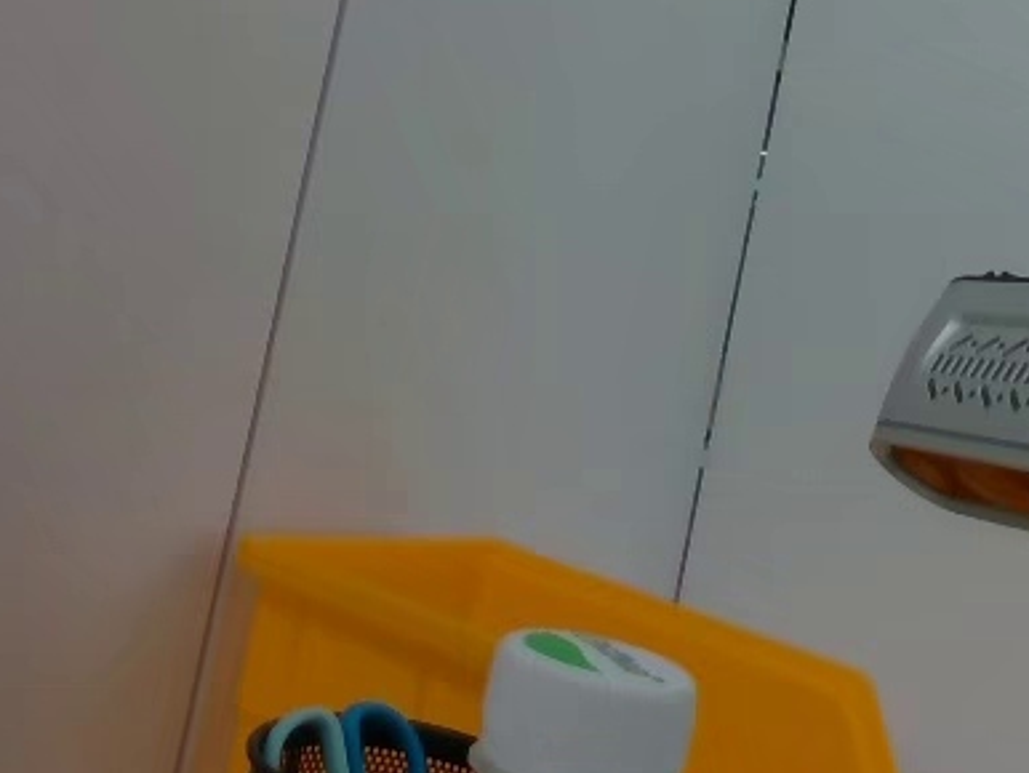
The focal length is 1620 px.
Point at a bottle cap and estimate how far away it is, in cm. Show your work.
Position in the image: (587, 705)
Endpoints: (483, 719), (694, 719)
Size in the image = 694 - 483 = 211 px
Real size ~ 3.1 cm
Distance from the camera = focal length * real size / size in the image = 1620 * 3.1 / 211 = 23.8 cm
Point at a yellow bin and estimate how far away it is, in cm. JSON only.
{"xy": [758, 707], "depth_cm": 59.4}
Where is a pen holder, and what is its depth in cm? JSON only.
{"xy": [443, 766], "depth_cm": 45.9}
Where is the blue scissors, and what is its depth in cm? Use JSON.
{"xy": [353, 755], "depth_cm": 44.1}
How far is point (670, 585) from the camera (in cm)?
95.2
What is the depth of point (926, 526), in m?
0.901
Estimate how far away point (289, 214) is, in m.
0.623
